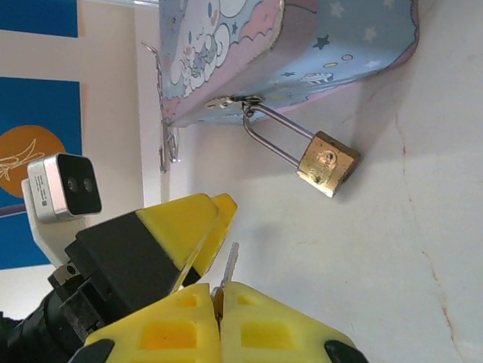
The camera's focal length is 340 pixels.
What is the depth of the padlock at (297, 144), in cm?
20.0
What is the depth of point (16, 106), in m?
0.744
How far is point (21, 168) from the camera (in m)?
0.733
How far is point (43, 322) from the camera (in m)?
0.208
